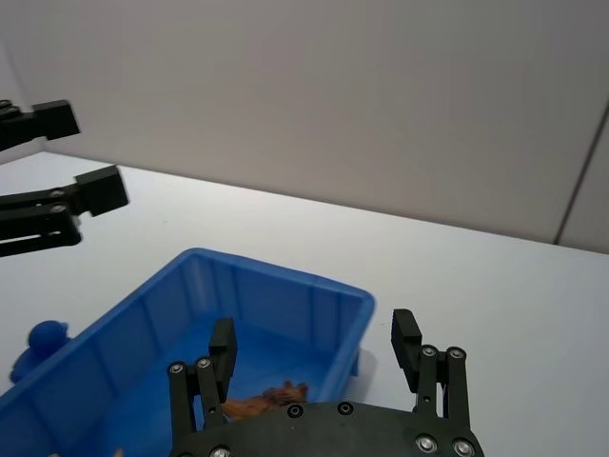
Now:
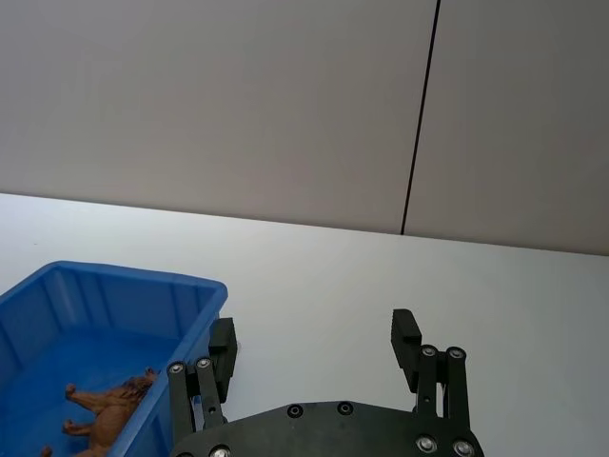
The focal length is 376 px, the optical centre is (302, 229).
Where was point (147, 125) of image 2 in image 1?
[275, 106]
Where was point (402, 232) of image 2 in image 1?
[555, 242]
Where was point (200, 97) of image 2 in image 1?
[334, 77]
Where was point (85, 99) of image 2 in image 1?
[216, 79]
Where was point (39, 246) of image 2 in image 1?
[168, 224]
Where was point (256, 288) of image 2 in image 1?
[387, 294]
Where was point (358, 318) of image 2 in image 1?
[514, 346]
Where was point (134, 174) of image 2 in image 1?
[256, 157]
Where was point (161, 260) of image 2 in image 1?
[283, 250]
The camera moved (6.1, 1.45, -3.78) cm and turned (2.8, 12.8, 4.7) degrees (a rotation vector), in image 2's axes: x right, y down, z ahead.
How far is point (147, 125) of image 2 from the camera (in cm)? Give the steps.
Match in image 1: (275, 106)
Lens distortion: small
With the camera's turn undone = (275, 106) rotated by (-2.8, -12.8, -4.7) degrees = (179, 127)
Parallax in x = 179 − 147 = 32 px
Pixels from centre = 179 − 302 = -123 px
Depth = (focal length × move right − pixels from centre × move ahead) / parallax = (376 × 6.1 − (-123) × (-3.78)) / 32 = (2293.6 − 464.94) / 32 = 1828.66 / 32 = 57.1 cm
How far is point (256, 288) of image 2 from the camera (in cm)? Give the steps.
Match in image 1: (387, 294)
Lens distortion: small
With the camera's turn undone = (387, 294) rotated by (-2.8, -12.8, -4.7) degrees = (308, 308)
Parallax in x = 308 − 256 = 52 px
Pixels from centre = 308 − 302 = 6 px
Depth = (focal length × move right − pixels from centre × move ahead) / parallax = (376 × 6.1 − 6 × (-3.78)) / 52 = (2293.6 − (-22.68)) / 52 = 2316.28 / 52 = 44.5 cm
